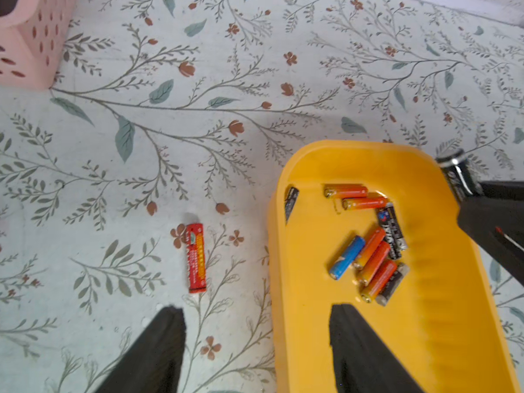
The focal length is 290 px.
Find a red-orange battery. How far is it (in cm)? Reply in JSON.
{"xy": [388, 267], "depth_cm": 26.2}
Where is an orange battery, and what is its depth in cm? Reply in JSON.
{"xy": [377, 236], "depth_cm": 27.1}
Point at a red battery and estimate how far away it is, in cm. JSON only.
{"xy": [196, 228], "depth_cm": 22.9}
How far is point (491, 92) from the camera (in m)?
0.397
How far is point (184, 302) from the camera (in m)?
0.221
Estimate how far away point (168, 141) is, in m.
0.260
